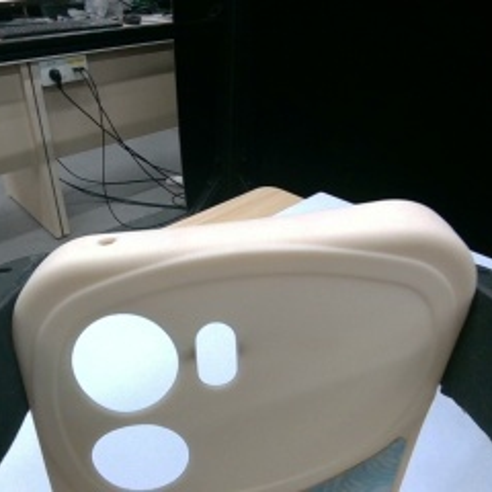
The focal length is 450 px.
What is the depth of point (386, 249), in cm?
7.4
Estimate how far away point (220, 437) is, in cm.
8.7
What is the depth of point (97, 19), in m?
1.64
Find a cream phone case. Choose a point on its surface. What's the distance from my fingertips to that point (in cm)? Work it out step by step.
Where the fingertips would meet: pixel (235, 276), depth ≈ 11.4 cm
Cream phone case: pixel (255, 322), depth ≈ 7.7 cm
Forward = object depth - fingertip depth = 7.7 - 11.4 = -3.7 cm
Right of the fingertips ≈ 0.0 cm
Down from the fingertips ≈ 0.6 cm
Total distance = sqrt(forward^2 + right^2 + down^2) = sqrt((-3.7)^2 + 0.0^2 + 0.6^2) = 3.7 cm
